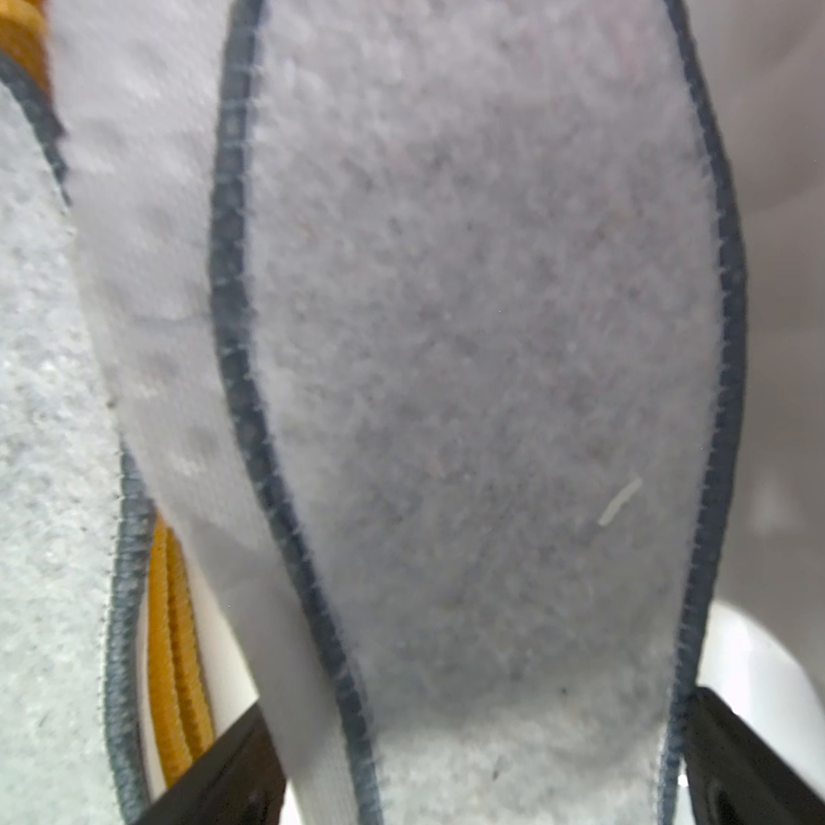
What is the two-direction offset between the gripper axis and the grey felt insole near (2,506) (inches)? 4.1 inches left; 1.1 inches up.
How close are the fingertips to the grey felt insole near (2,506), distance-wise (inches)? 4.4 inches.
